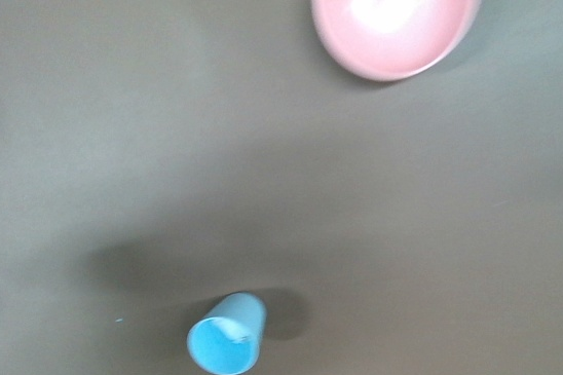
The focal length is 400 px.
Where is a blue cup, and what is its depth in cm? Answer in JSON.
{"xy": [226, 335], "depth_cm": 49.2}
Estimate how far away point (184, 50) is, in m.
0.406
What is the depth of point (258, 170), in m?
0.443
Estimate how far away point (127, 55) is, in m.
0.413
